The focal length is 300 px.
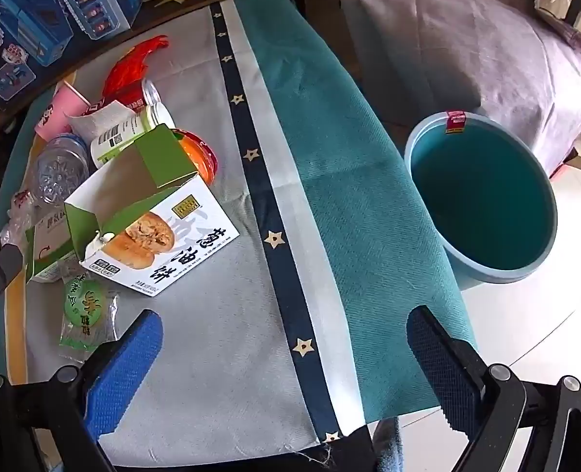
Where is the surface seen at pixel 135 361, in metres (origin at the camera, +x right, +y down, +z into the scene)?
(-0.052, 0.043, 0.085)

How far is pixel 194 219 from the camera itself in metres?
0.19

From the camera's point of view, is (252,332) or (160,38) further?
(160,38)

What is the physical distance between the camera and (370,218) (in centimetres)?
24.3

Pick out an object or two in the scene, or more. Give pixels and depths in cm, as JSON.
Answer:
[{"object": "teal bin", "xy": [483, 197], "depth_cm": 41.7}]

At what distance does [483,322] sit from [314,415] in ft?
2.10

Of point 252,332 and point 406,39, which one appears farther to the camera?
point 406,39

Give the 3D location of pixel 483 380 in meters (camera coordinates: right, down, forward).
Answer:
(0.055, 0.041, 0.065)

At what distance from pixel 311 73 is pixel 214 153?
0.15 metres

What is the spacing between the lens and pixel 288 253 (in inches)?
9.42

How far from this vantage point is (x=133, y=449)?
0.629 feet

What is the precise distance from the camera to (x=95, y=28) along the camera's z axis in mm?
388

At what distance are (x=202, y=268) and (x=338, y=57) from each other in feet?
2.13

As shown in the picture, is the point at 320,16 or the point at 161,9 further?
the point at 320,16

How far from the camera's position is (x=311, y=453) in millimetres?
211

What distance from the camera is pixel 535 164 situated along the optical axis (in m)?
0.30

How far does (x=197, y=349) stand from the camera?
217 millimetres

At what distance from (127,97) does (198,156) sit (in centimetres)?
13.1
